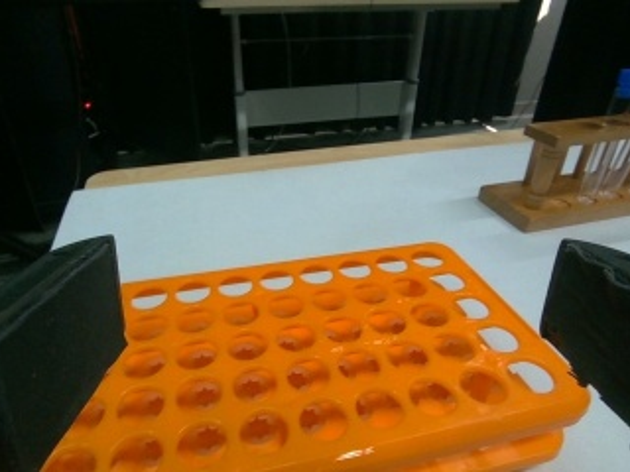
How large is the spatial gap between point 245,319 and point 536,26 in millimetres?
2905

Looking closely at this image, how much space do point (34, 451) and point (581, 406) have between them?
0.622 ft

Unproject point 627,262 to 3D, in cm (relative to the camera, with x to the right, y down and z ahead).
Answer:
(5.3, 0.5, 7.5)

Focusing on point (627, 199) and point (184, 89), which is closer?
point (627, 199)

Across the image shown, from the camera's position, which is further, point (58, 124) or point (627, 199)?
point (58, 124)

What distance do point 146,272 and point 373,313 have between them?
0.186 meters

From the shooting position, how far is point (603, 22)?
129.6 cm

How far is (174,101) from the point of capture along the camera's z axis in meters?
1.654

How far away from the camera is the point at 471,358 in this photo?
191mm

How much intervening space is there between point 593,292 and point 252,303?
0.164 m

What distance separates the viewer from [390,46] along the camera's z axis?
2.208 m

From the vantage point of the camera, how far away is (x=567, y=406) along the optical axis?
0.567ft

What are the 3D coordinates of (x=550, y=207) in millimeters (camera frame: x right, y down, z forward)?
(208, -25, 389)

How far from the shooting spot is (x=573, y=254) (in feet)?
0.262

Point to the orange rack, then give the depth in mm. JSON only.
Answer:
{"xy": [317, 354], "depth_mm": 189}

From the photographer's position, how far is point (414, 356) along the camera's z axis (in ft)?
0.639

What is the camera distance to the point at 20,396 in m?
0.058

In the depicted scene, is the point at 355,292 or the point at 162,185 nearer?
the point at 355,292
